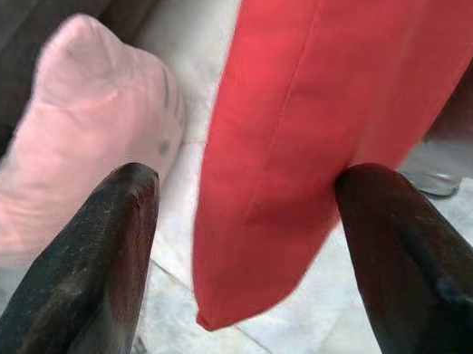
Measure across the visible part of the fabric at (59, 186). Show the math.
Physical size ≈ 36.2 cm
Endpoints: (13, 264), (142, 50)
Size in pixels = √((142 - 13)² + (264 - 50)²) = 250 px
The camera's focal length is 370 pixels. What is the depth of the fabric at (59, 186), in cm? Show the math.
Depth = focal length · physical size / size in pixels = 370 · 36.2 / 250 = 53.6 cm
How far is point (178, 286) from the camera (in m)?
0.731
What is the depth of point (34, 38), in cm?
46.3
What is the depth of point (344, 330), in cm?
63.8
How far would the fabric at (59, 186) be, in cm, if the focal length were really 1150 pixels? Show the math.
Depth = focal length · physical size / size in pixels = 1150 · 36.2 / 250 = 166.5 cm
